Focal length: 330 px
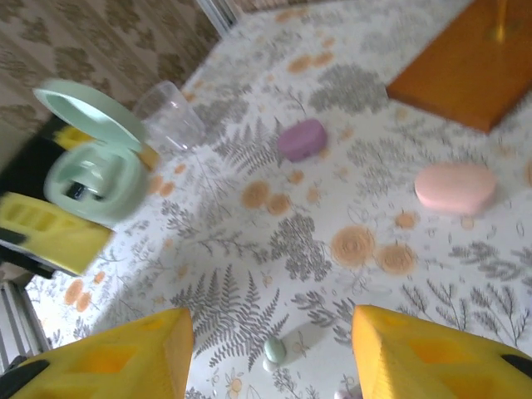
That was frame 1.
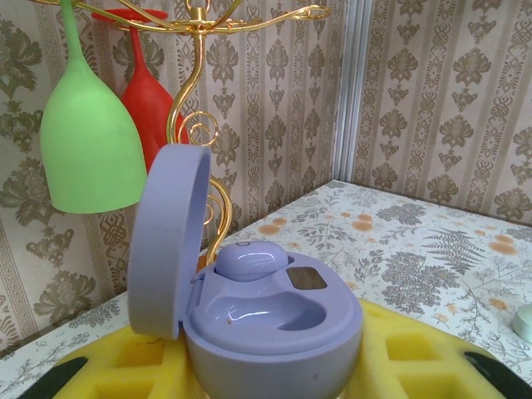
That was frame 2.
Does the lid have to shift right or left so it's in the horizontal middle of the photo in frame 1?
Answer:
Right.
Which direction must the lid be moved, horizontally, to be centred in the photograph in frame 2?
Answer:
Right.
